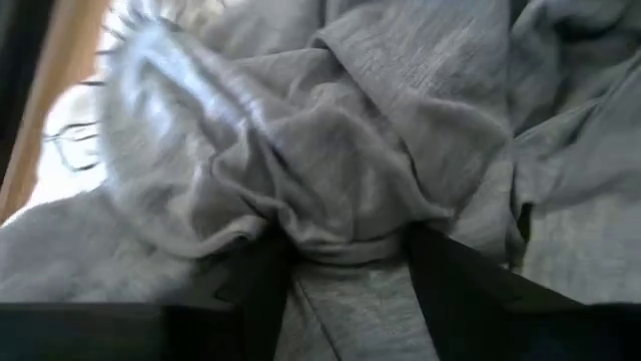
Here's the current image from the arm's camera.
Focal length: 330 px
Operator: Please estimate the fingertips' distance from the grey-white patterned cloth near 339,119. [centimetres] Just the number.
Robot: 4.1
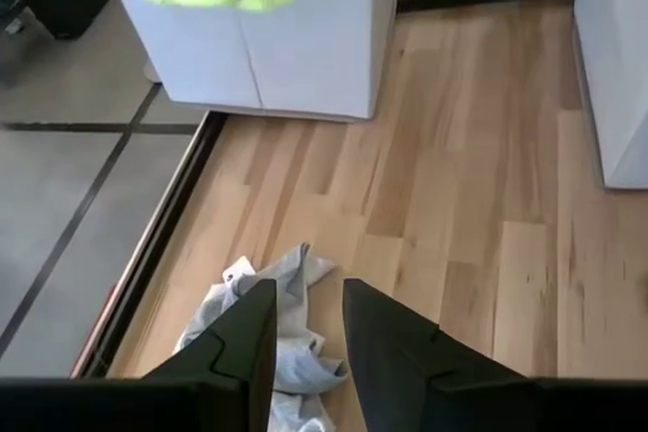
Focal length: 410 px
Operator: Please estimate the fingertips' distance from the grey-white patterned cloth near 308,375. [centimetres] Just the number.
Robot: 25.7
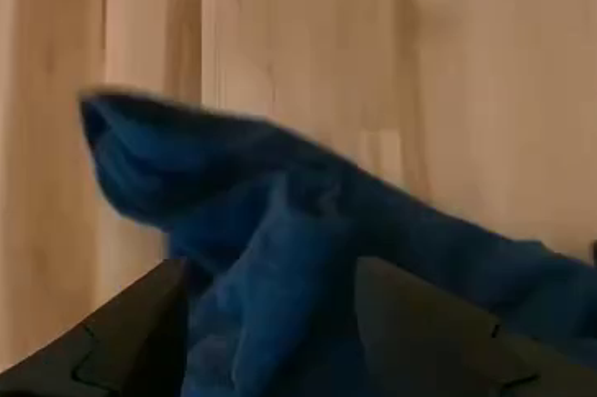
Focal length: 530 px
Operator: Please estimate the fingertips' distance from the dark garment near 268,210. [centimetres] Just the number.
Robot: 9.2
